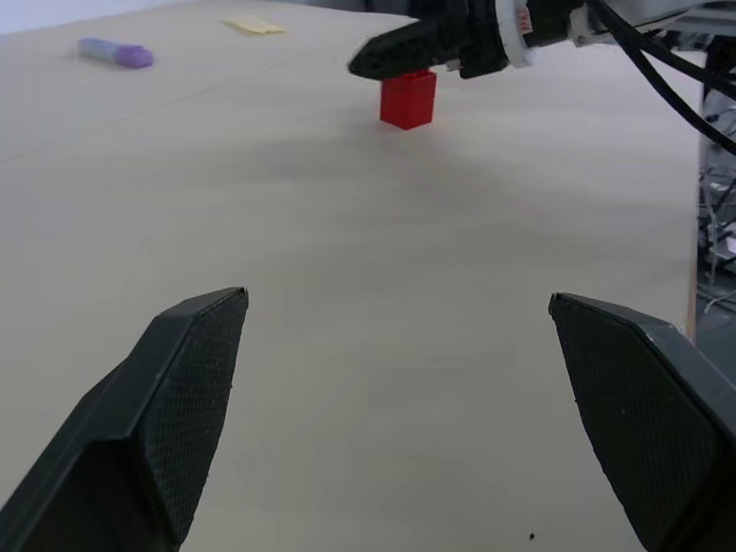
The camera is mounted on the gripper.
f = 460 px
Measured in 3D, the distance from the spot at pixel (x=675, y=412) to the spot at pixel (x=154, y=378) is 7 centimeters.
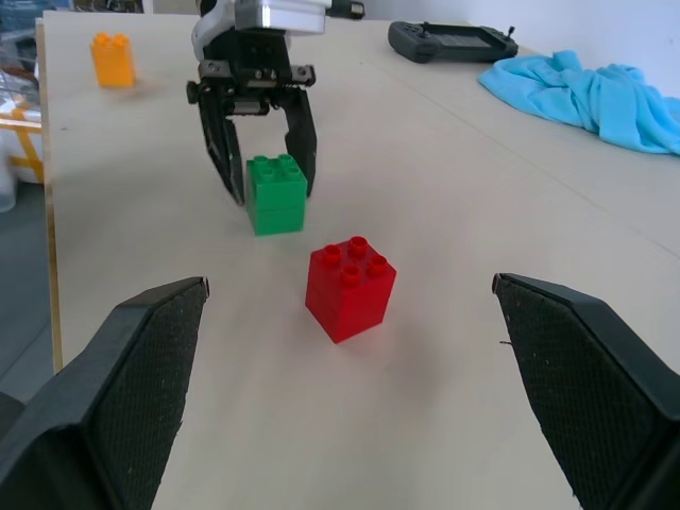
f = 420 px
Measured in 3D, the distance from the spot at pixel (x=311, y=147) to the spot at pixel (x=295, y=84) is 4 centimeters.
